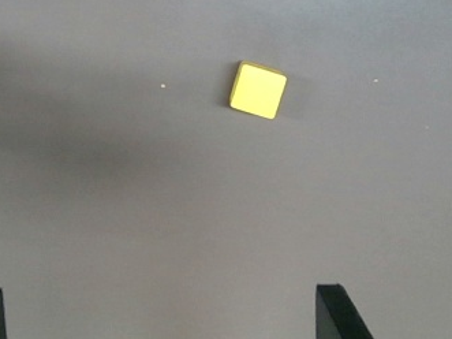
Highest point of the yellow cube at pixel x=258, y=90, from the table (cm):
4.5
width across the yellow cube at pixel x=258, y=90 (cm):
5.3
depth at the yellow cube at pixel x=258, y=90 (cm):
57.6
